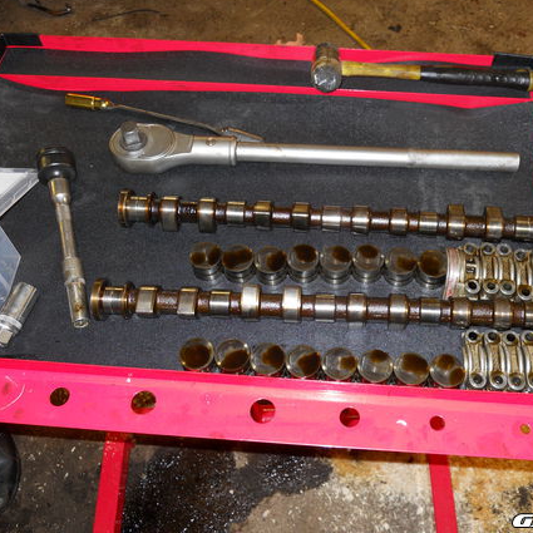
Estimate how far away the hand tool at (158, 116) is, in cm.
71.0
